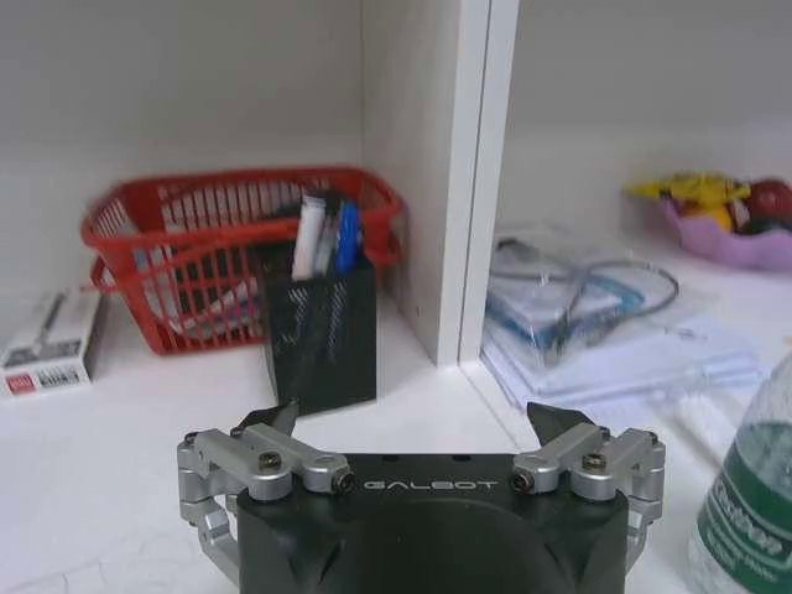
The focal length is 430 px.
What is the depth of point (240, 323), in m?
0.352
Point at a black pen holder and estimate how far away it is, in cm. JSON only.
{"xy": [319, 332], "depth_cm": 28.0}
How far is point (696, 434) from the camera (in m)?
0.283
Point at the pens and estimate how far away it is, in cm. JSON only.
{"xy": [324, 236], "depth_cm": 30.9}
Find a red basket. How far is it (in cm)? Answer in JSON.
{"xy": [175, 254], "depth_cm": 31.9}
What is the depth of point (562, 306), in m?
0.358
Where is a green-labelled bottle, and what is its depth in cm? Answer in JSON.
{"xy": [751, 503], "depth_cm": 17.2}
